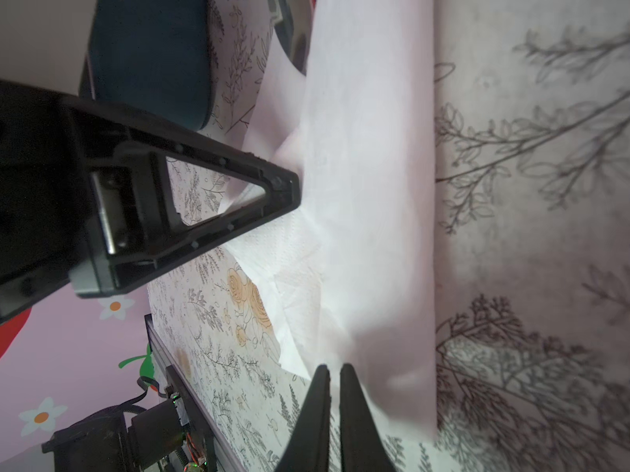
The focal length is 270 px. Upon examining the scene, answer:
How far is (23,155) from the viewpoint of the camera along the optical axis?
7.8cm

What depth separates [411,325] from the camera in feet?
0.298

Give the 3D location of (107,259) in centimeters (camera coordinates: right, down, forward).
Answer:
(-6.9, 0.7, 9.4)

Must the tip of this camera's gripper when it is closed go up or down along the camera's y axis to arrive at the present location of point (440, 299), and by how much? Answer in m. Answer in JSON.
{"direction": "up", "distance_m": 0.029}

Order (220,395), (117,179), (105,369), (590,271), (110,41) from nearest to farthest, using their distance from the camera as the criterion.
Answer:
(590,271) → (117,179) → (110,41) → (220,395) → (105,369)

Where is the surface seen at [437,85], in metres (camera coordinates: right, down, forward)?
(0.036, -0.041, 0.074)

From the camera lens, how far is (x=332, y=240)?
4.28 inches

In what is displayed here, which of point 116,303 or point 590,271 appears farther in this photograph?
point 116,303

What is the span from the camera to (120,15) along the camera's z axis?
14.2cm

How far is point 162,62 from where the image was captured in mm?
161

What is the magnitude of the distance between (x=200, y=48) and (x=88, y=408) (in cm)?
73.5

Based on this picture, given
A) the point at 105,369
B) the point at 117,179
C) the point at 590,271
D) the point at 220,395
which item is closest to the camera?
the point at 590,271

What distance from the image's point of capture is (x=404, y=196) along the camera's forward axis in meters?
0.083

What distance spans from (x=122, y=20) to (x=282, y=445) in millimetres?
262

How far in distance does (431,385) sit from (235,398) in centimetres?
22.5

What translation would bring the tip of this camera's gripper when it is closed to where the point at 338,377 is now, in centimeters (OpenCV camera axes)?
(0.5, 1.0, 2.4)

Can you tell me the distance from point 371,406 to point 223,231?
9.1 cm

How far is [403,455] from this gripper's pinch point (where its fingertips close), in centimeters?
4.8

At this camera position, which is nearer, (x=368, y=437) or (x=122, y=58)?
(x=368, y=437)

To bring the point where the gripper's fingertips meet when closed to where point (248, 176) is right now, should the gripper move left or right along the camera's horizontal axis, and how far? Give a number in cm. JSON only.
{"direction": "left", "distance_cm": 3.2}

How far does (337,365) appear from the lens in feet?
0.392

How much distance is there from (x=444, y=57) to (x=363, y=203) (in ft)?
0.153

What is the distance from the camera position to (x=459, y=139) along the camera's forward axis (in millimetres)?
72

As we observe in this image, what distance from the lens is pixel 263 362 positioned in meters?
0.197

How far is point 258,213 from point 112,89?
0.114 meters

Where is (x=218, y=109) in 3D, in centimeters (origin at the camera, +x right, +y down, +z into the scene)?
(-6.8, -8.4, 19.2)

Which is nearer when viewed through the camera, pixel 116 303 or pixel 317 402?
pixel 317 402
